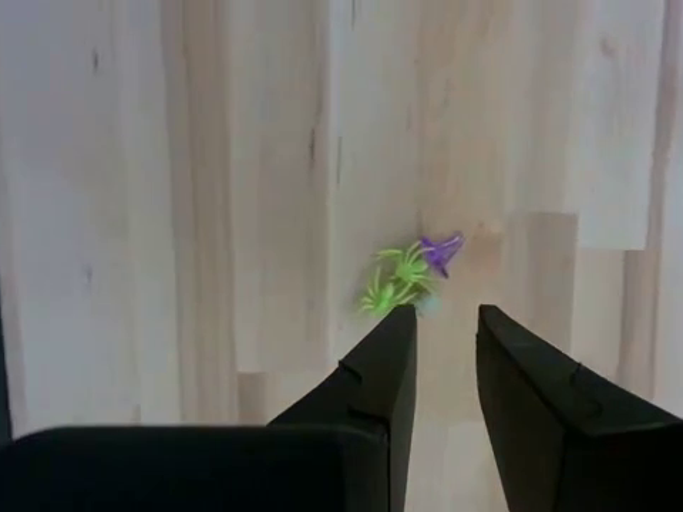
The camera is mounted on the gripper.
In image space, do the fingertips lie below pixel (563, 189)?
yes
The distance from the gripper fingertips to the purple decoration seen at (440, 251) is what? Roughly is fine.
13 centimeters
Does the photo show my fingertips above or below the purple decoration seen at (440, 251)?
below
